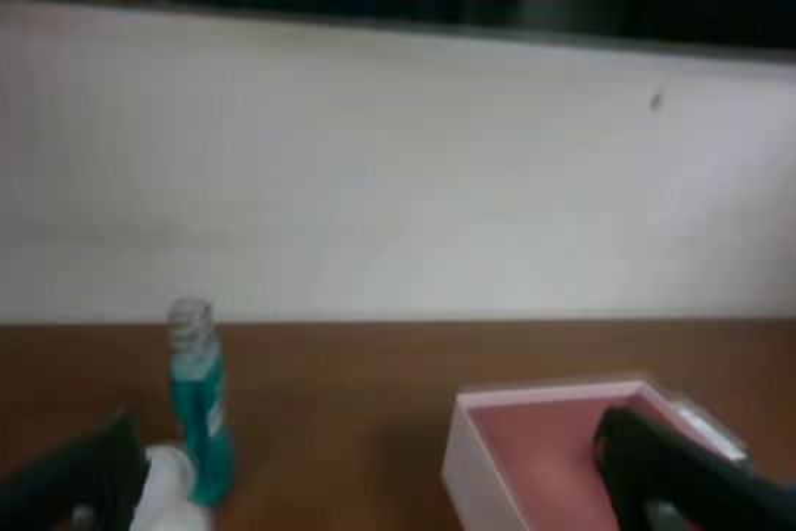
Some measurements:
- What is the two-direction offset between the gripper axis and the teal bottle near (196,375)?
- To line the gripper up with the teal bottle near (196,375) in its own frame, it should move 133 millimetres to the left and 155 millimetres down.
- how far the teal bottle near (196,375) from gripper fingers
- Distance from the claw tips to the teal bottle near (196,375) is estimated at 293 millimetres.
